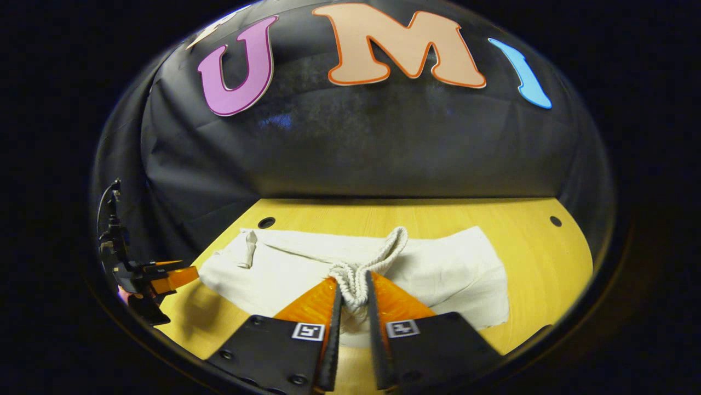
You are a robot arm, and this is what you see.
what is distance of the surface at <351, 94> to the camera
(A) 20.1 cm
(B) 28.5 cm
(B) 28.5 cm

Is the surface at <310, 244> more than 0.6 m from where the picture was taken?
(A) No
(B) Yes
(A) No

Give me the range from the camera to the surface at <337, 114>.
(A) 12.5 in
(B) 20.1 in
(A) 12.5 in

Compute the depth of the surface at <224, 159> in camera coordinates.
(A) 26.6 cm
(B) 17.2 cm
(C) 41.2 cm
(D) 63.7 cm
(C) 41.2 cm

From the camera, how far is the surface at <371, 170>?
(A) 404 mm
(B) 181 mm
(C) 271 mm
(A) 404 mm

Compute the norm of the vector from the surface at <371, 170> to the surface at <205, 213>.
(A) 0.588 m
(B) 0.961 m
(A) 0.588 m

